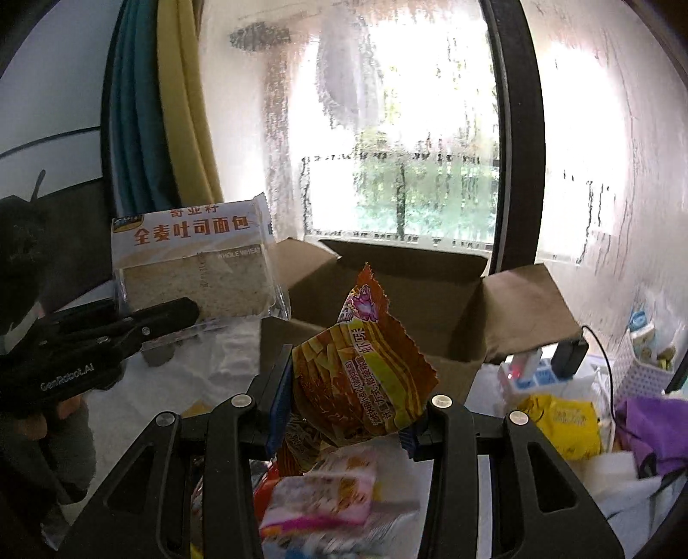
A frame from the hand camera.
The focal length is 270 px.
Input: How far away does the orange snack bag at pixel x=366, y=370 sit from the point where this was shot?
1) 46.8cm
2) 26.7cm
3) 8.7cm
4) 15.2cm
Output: 3
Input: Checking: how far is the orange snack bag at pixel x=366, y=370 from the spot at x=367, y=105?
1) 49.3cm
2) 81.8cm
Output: 1
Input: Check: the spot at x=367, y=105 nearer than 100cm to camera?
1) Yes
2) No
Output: 1
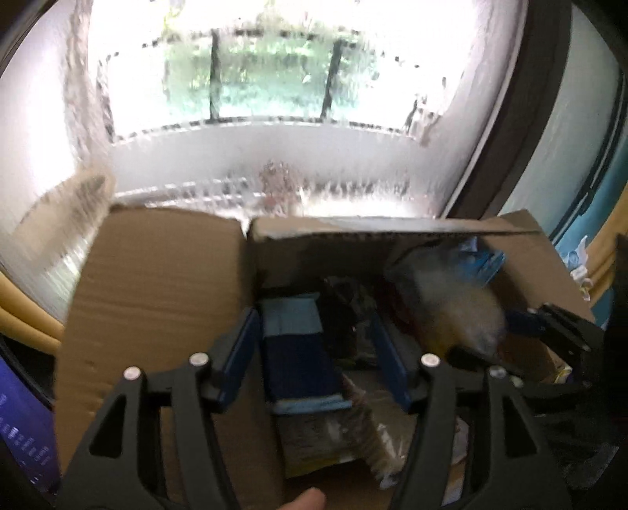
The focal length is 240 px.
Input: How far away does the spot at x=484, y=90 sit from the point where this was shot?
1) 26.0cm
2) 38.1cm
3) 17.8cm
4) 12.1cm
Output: 3
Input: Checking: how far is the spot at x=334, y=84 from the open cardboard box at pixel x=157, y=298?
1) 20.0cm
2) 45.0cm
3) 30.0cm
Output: 1
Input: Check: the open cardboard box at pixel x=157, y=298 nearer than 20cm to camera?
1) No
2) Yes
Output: 2
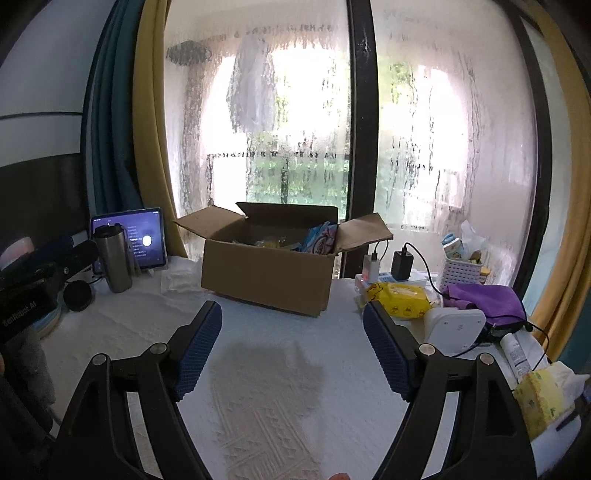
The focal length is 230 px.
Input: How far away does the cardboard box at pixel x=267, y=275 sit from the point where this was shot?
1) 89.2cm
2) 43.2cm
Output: 2
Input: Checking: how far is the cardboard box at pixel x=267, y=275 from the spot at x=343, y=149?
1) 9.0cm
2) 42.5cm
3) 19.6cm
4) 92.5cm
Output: 2
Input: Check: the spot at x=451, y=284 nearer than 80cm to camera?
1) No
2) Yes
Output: 2
